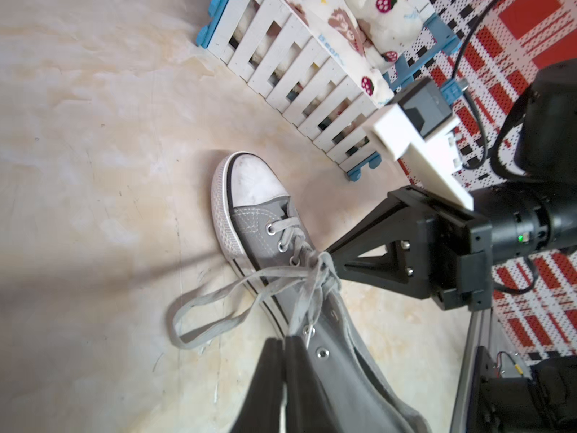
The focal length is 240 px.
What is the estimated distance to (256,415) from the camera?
0.197 ft

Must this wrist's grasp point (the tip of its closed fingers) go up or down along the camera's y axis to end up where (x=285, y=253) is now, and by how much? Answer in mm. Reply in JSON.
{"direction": "up", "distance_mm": 22}

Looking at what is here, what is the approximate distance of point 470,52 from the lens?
56.2cm

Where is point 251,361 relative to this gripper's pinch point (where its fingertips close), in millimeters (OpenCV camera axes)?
(-26, 53, 89)

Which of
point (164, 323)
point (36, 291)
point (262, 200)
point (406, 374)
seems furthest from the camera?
point (406, 374)

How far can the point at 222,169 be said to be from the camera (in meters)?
0.204

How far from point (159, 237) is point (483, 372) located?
0.527 meters

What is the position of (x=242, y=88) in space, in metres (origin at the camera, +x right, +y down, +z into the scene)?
(-0.062, -0.161, 0.323)

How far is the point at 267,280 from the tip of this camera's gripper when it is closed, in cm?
9.7

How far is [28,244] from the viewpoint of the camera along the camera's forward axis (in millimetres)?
130

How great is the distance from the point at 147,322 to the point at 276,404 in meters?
0.124

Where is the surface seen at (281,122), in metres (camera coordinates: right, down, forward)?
(-0.011, -0.128, 0.351)

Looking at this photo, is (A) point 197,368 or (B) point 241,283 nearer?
(A) point 197,368

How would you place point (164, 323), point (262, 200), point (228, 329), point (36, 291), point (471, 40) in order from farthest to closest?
1. point (471, 40)
2. point (262, 200)
3. point (228, 329)
4. point (164, 323)
5. point (36, 291)

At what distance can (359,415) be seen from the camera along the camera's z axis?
0.568 feet

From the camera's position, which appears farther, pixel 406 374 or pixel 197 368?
pixel 406 374

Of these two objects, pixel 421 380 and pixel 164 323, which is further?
pixel 421 380

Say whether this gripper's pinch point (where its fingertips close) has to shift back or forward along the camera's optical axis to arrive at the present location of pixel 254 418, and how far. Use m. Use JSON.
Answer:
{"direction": "back", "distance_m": 0.036}

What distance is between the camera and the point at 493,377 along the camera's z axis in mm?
389

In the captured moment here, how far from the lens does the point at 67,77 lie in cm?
18.0

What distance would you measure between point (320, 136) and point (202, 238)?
25.1cm

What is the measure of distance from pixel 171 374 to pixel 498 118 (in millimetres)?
737

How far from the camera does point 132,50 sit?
0.754 feet

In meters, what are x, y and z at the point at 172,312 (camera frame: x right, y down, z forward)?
(-0.079, 0.061, 0.163)

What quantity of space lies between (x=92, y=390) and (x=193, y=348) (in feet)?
0.180

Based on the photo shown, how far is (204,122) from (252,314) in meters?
0.186

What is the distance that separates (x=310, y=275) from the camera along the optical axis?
0.176m
